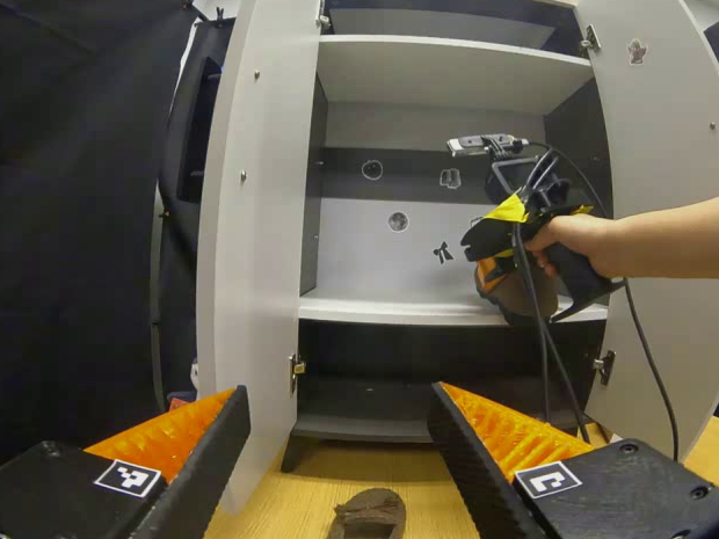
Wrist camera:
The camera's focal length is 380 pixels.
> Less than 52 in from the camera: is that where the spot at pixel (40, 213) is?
yes
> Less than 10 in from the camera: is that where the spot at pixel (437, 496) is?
no
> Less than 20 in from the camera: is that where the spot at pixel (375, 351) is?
no
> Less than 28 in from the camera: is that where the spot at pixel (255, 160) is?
yes
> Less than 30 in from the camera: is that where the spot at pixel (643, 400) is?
yes
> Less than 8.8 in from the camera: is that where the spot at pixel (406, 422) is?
no
